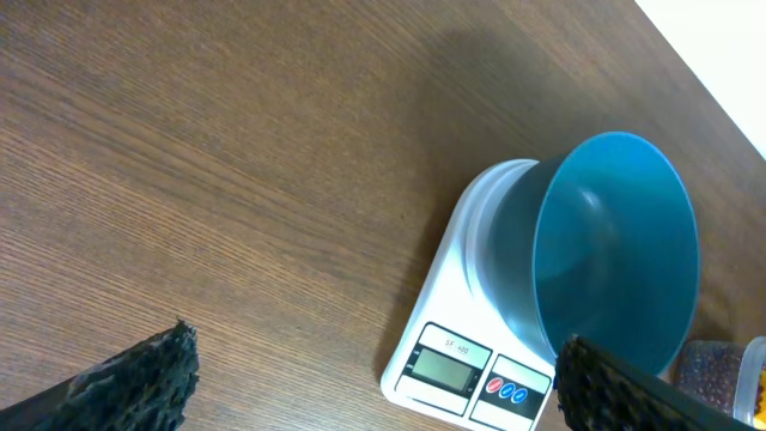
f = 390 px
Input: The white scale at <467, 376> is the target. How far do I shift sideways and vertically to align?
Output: 6.4 cm right and 16.6 cm down.
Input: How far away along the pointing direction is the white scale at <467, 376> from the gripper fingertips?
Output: Roughly 14.0 cm.
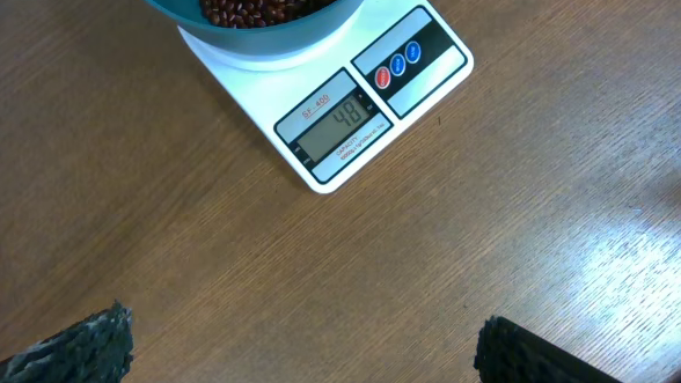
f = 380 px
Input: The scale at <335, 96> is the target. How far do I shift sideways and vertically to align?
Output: 1.8 cm right and 2.1 cm up.
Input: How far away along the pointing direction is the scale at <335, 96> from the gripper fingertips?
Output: Roughly 20.3 cm.
